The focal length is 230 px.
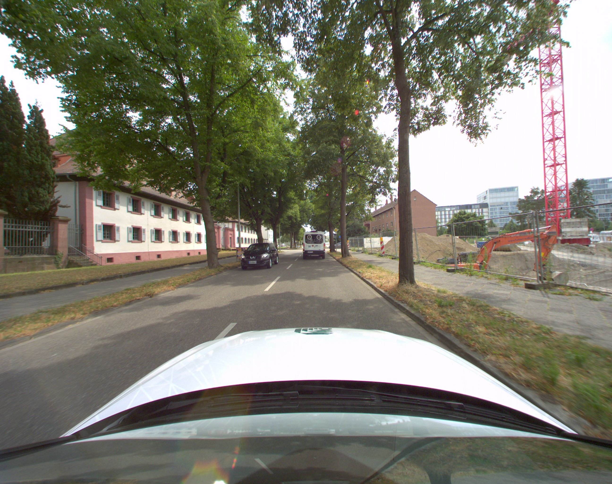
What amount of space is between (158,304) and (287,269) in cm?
732

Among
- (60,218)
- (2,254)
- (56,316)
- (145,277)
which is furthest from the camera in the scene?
(60,218)

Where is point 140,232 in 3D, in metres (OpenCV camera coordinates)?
(-17.87, -0.86, 24.13)

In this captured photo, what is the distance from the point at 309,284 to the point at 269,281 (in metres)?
1.78

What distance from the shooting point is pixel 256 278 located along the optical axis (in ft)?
32.8

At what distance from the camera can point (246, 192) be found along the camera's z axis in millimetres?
24227

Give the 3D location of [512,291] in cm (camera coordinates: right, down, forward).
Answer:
(495, 123, 559)

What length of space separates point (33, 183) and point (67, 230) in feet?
11.5

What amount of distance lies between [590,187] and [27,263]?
116 m

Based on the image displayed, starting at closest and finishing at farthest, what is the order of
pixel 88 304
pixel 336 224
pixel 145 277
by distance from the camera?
pixel 88 304 < pixel 145 277 < pixel 336 224

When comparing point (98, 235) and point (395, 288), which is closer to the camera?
point (395, 288)

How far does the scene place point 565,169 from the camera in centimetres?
3929

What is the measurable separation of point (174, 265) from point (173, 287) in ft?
26.4

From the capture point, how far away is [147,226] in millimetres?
25169

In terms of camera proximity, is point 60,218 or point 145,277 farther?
point 60,218

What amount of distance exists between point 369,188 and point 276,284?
43.4 ft

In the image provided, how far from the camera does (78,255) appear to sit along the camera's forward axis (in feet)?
60.1

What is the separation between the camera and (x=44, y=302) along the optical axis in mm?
6309

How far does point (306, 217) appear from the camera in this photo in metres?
60.2

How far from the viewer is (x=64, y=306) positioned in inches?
222

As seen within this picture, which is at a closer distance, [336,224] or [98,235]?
[98,235]

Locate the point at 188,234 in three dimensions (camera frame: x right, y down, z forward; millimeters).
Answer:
(-17916, -902, 33616)

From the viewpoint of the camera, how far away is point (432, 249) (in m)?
30.0
